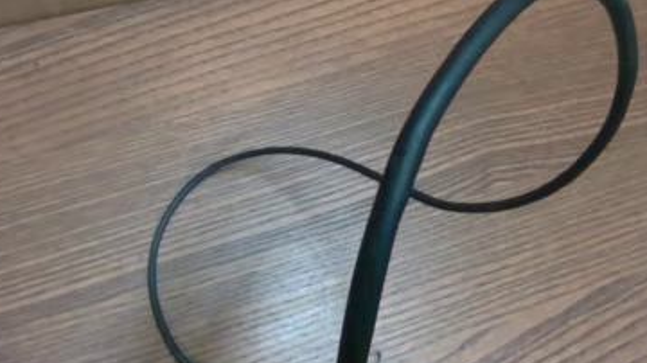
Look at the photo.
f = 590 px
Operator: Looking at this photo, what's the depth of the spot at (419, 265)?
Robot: 343 mm, roughly.
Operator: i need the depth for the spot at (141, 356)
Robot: I'd estimate 311 mm.
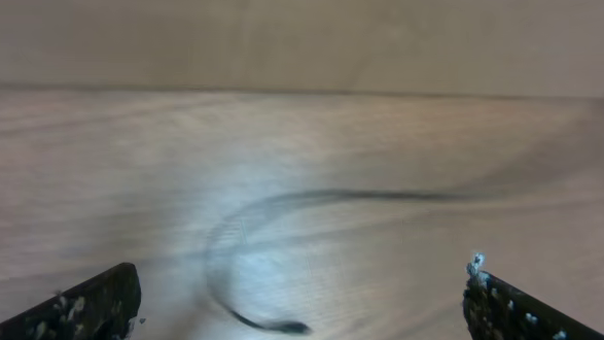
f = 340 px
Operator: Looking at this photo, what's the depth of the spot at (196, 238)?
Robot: 313 mm, roughly.
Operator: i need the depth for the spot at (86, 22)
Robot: I'd estimate 244 mm.
